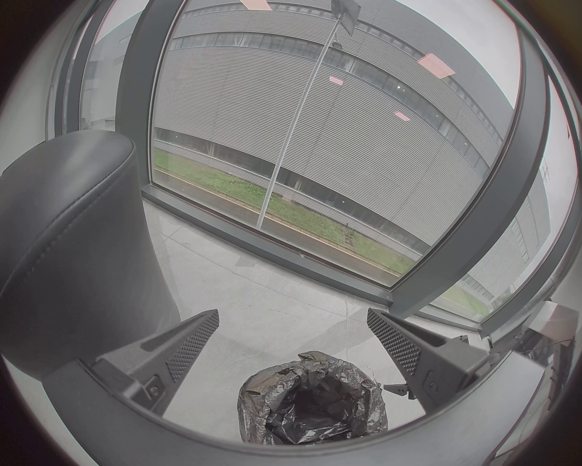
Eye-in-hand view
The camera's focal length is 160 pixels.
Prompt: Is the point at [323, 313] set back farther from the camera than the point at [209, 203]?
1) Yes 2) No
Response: 2)

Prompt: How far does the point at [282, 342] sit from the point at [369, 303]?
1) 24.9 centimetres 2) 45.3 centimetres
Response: 2)

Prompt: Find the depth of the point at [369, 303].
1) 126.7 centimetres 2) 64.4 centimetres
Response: 2)

